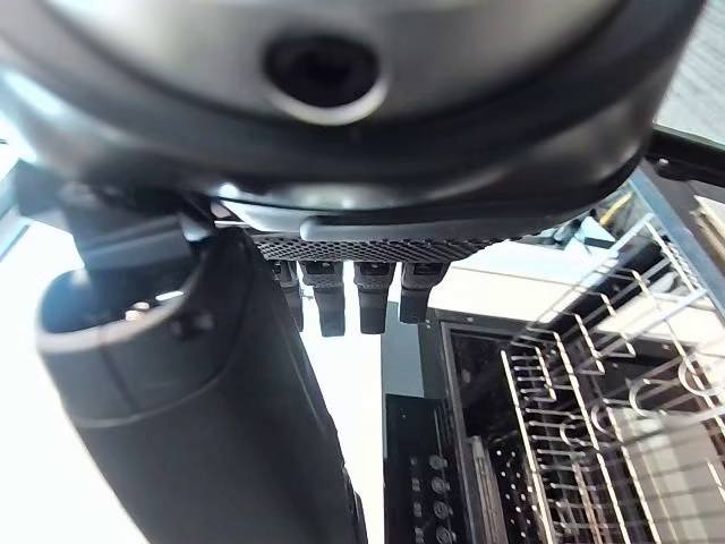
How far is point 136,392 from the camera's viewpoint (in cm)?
4.6

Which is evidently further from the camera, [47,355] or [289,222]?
[289,222]

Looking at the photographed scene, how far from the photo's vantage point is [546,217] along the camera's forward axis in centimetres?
6.5

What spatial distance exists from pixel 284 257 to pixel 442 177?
0.07 m

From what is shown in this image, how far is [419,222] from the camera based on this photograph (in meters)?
0.07

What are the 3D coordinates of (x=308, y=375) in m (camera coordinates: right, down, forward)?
(-0.011, 0.018, 0.069)

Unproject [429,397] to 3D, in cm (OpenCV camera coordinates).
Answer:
(8.9, 14.7, 45.1)

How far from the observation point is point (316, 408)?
0.228 feet

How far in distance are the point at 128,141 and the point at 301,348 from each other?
4.4 cm

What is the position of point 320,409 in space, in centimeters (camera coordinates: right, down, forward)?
(-0.9, 2.6, 7.1)

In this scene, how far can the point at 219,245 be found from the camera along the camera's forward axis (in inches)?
2.14

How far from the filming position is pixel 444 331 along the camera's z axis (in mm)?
530

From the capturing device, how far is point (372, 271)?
0.14m

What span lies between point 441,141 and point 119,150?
4.4cm

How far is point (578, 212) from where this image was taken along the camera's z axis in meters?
0.07

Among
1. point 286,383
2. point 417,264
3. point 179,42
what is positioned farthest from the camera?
point 417,264

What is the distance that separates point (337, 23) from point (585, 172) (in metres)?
0.04

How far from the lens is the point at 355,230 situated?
2.70 inches

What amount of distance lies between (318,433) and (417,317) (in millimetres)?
117

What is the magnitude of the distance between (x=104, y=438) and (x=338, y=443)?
4.7 centimetres

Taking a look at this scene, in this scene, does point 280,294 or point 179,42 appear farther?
point 280,294

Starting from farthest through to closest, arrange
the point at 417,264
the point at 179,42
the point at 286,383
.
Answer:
the point at 417,264 → the point at 286,383 → the point at 179,42

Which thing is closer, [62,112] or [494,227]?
[62,112]
